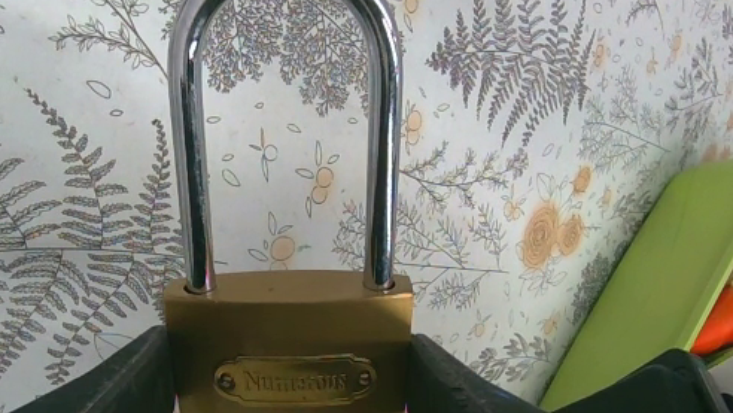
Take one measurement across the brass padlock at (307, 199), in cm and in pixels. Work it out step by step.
True size ≈ 4.5 cm
Edge pixels: (179, 199), (395, 199)
Apparent size = 395 - 179 = 216 px
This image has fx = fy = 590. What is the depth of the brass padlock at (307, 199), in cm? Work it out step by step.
Distance = focal length * true size / apparent size = 590 * 4.5 / 216 = 12.3 cm
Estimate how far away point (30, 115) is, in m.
0.180
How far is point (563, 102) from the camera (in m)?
0.362
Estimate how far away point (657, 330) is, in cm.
39.9
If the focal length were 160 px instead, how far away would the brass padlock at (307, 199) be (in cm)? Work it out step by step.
Distance = focal length * true size / apparent size = 160 * 4.5 / 216 = 3.3 cm
